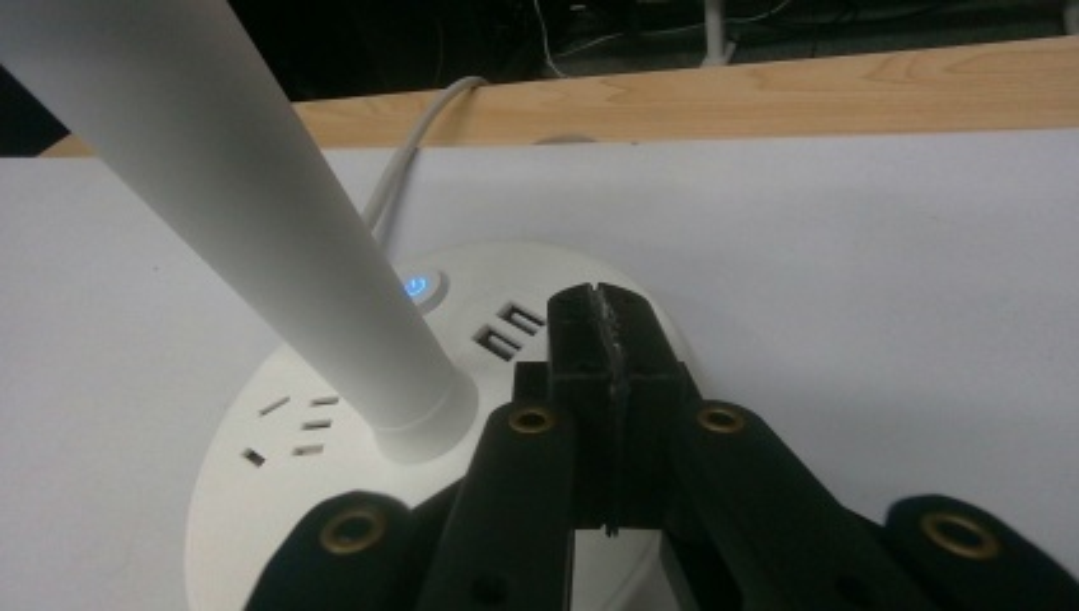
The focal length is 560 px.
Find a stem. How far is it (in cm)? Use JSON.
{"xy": [240, 207], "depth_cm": 7.0}
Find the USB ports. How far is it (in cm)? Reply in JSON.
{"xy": [510, 329], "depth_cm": 13.2}
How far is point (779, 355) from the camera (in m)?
0.146
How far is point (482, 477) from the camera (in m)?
0.062
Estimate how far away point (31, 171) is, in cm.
42.9
